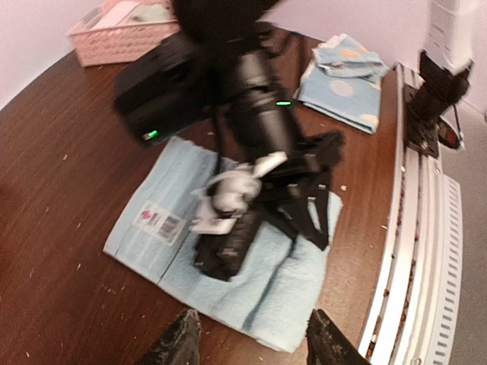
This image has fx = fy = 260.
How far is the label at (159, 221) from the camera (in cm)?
26.0
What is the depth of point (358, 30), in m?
0.496
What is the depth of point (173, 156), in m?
0.295
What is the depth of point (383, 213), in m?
0.282
